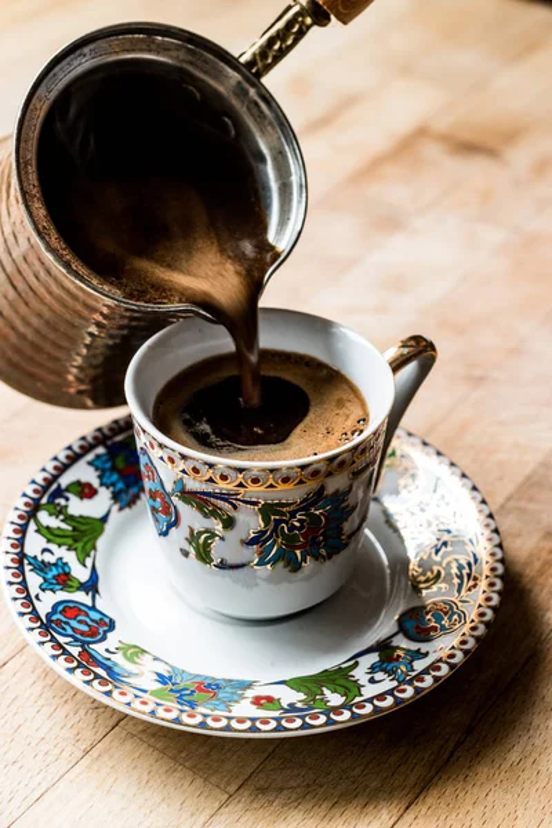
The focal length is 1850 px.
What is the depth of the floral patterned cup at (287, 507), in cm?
42.2
